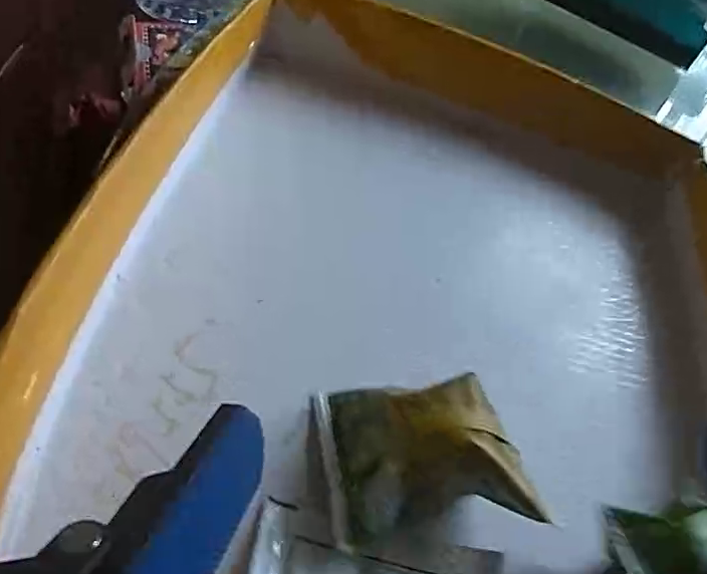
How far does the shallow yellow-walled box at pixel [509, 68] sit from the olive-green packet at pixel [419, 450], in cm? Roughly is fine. ~19 centimeters
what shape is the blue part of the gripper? it's a long, flat finger with a rounded tip.
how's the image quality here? it's a bit soft and blurry, with a shiny glare on the right side of the white surface.
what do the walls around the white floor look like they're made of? cardboard or thin board
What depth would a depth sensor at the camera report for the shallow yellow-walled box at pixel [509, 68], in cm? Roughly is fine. ~26 centimeters
